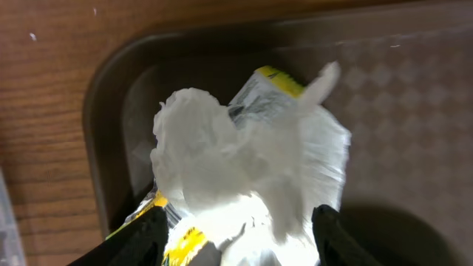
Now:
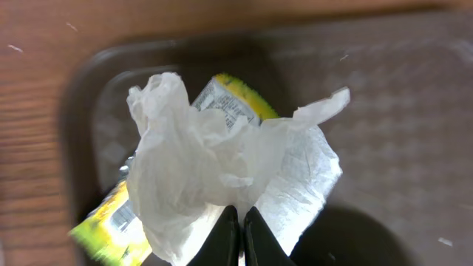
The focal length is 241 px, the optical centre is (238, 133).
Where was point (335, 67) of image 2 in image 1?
[385, 57]
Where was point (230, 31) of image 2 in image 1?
[271, 17]
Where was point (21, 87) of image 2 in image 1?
[41, 80]
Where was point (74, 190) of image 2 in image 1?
[105, 193]
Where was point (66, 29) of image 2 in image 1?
[90, 15]
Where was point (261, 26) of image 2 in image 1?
[305, 12]
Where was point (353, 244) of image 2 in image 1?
[399, 245]
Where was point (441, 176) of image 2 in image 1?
out of view
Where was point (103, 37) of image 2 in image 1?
[130, 23]
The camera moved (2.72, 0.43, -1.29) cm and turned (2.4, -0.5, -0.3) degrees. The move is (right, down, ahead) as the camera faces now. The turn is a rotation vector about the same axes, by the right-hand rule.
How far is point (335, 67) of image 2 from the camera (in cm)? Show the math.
Same point in image 1: (385, 57)
Lens distortion: small
Corrected for the turn = (385, 57) rotated by (-2.4, 0.5, 0.3) degrees = (386, 68)
Disparity in x = 386 - 335 = 51 px
Pixels from centre = 386 - 238 = 148 px
Depth = (focal length · move right - pixels from centre · move ahead) / disparity = (241 · 2.72 - 148 · (-1.29)) / 51 = (655.52 - (-190.92)) / 51 = 846.44 / 51 = 16.6 cm
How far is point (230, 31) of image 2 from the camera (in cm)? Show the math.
Same point in image 1: (271, 17)
Lens distortion: small
Corrected for the turn = (271, 17) rotated by (-2.4, 0.5, 0.3) degrees = (273, 29)
Disparity in x = 273 - 230 = 43 px
Pixels from centre = 273 - 238 = 35 px
Depth = (focal length · move right - pixels from centre · move ahead) / disparity = (241 · 2.72 - 35 · (-1.29)) / 43 = (655.52 - (-45.15)) / 43 = 700.67 / 43 = 16.3 cm
